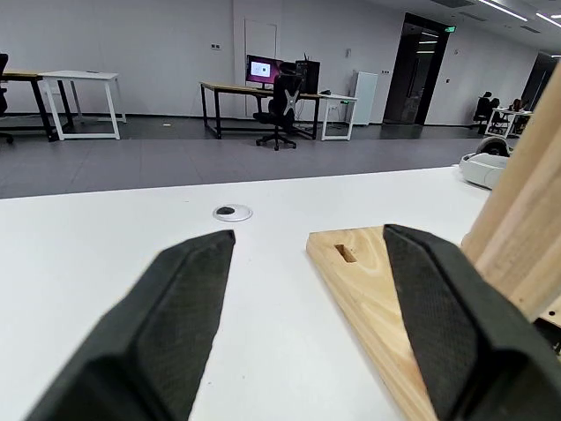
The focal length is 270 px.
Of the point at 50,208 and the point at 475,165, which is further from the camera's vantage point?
the point at 475,165

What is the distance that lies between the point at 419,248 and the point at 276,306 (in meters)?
0.203

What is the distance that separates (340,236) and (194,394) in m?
0.267

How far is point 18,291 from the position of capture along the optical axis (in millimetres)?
251

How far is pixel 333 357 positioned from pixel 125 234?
291mm

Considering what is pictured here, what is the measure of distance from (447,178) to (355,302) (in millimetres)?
686

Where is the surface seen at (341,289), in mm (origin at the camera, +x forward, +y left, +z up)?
(251, -60, -76)

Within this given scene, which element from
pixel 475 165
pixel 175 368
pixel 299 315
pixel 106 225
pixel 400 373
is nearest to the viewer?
pixel 175 368

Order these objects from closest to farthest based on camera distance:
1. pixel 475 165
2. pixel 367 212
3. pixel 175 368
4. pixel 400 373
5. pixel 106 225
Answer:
pixel 175 368
pixel 400 373
pixel 106 225
pixel 367 212
pixel 475 165

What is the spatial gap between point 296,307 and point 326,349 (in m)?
0.050

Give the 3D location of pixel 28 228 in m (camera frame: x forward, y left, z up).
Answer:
(0.342, 0.306, -0.022)

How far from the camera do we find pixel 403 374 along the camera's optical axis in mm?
175

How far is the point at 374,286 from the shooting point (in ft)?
0.811

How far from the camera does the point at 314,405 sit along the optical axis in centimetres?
17.6

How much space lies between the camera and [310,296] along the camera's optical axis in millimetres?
270

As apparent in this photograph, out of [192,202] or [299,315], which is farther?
[192,202]

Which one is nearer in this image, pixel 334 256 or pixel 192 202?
pixel 334 256

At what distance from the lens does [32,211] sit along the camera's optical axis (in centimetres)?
37.6

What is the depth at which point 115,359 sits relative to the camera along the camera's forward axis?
0.047 meters

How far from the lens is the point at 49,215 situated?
1.217ft

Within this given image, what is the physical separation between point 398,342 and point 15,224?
449 mm

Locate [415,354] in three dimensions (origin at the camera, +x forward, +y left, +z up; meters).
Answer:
(0.071, -0.038, -0.041)

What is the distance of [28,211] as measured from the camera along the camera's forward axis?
14.78 inches
